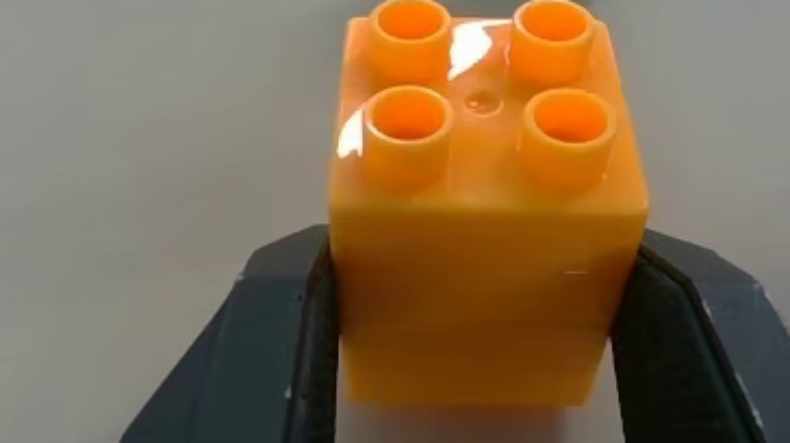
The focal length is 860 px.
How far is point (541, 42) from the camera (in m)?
0.092
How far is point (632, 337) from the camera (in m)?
0.092
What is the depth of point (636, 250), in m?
0.086
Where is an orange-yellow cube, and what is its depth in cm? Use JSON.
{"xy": [487, 174], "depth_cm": 8.6}
